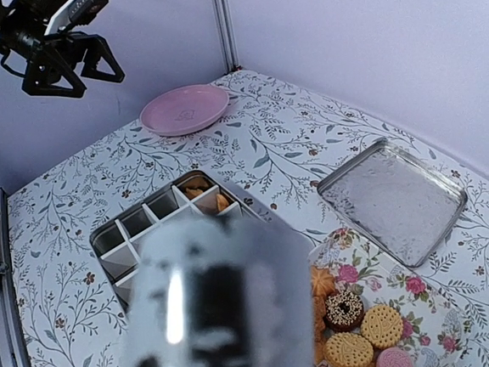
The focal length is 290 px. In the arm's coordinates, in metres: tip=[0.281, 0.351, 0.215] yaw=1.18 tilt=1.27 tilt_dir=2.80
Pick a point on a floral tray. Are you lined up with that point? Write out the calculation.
Floral tray: at (436, 326)
Where the gripper would land if it went straight down: below the image
Gap right in the image ≈ 0.200 m
Gap up in the image ≈ 0.028 m
Image right, in the arm's axes = (cos(yaw), sin(yaw)) = (cos(1.18), sin(1.18)) = (0.381, 0.925)
Image up, in the arm's axes = (-sin(yaw), cos(yaw)) = (-0.925, 0.381)
Move = gap right · image right + gap up · image up = 0.200 · (0.381, 0.925) + 0.028 · (-0.925, 0.381) = (0.050, 0.196) m
Goal = tip + move = (0.281, 0.351) + (0.050, 0.196) = (0.331, 0.547) m
Distance to move = √(0.050² + 0.196²) = 0.202 m
Lined up (within 0.02 m)? 0.202 ≥ 0.02, so no
